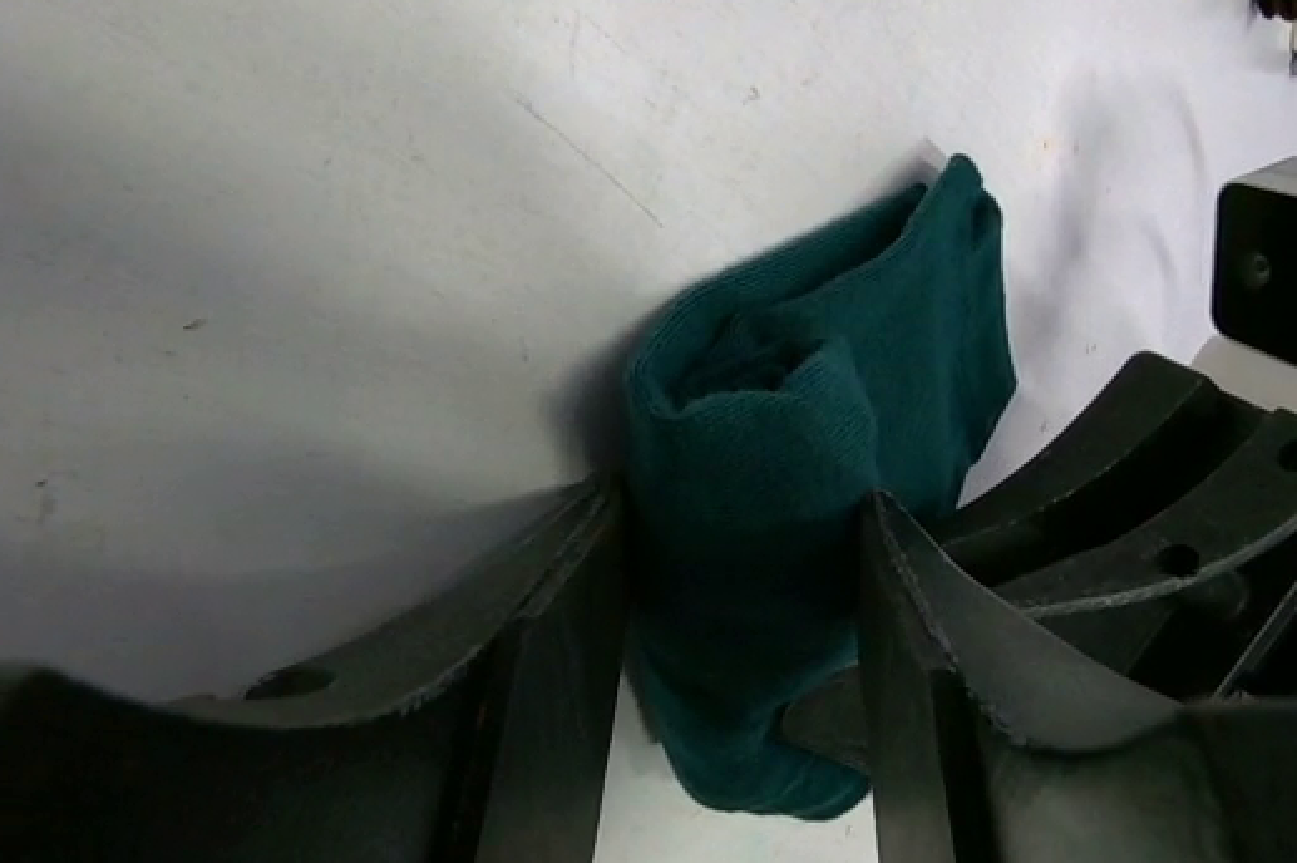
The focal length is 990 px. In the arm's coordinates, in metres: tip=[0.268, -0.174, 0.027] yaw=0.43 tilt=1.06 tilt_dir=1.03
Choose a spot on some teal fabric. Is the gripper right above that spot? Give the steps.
Teal fabric: at (839, 370)
Where the gripper would land: (742, 506)
Gap right in the picture ≈ 0.016 m
Gap up in the picture ≈ 0.019 m
Picture right, in the arm's axes = (cos(yaw), sin(yaw)) = (cos(0.43), sin(0.43)) = (0.909, 0.417)
Picture up, in the arm's axes = (-sin(yaw), cos(yaw)) = (-0.417, 0.909)
Move = gap right * picture right + gap up * picture up = 0.016 * (0.909, 0.417) + 0.019 * (-0.417, 0.909) = (0.007, 0.024) m
New position = tip + move = (0.268, -0.174) + (0.007, 0.024) = (0.275, -0.150) m
Length of the move = sqrt(0.007^2 + 0.024^2) = 0.025 m
Lined up (within 0.02 m)? 0.025 >= 0.02, so no
